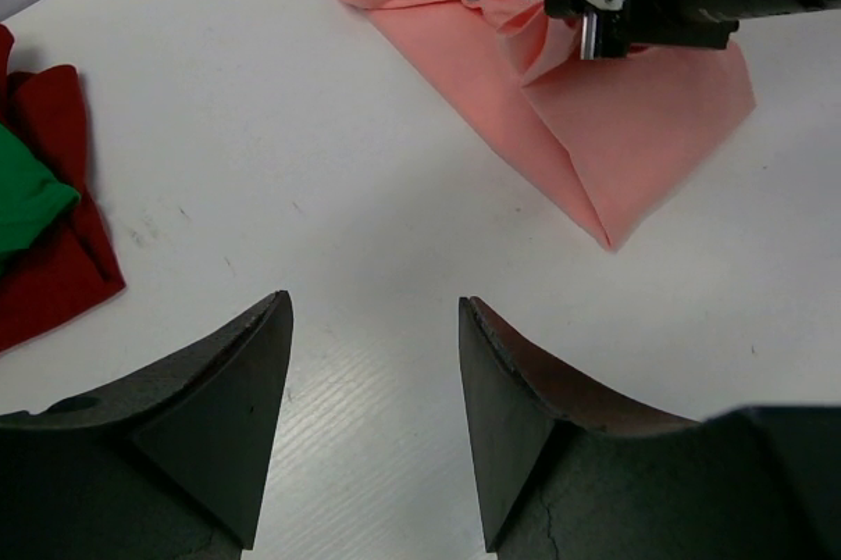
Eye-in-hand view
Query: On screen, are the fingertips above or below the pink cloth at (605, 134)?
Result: Below.
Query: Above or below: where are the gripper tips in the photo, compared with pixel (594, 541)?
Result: Above.
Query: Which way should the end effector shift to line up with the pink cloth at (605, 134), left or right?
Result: Right.
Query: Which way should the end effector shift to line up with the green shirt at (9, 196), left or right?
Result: Left.
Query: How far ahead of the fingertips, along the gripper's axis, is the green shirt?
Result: Approx. 0.167 m.
